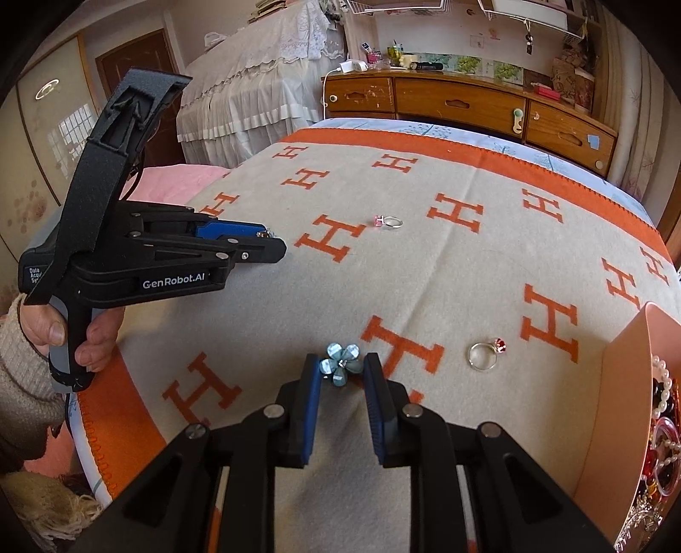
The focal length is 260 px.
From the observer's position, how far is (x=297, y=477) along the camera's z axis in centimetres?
9.9

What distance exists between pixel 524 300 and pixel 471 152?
249mm

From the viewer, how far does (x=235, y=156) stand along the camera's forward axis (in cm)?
137.0

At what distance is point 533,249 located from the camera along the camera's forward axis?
0.161 meters

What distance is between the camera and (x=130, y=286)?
89 millimetres

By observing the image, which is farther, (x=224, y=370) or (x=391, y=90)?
(x=391, y=90)

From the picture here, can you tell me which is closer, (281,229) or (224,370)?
(224,370)

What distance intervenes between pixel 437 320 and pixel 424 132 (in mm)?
355

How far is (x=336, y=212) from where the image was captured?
222 mm

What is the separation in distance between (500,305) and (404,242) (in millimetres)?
82

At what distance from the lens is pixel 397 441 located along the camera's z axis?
6.9 cm

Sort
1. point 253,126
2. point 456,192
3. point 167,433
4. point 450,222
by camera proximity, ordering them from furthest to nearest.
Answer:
1. point 253,126
2. point 456,192
3. point 450,222
4. point 167,433

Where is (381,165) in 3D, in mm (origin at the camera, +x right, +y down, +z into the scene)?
(47, -149, 275)

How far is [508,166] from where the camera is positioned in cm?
25.0

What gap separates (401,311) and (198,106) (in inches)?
80.83

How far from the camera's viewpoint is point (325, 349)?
14.0 centimetres

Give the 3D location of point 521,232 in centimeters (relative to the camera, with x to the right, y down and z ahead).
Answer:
(15.0, -5.0, 17.4)
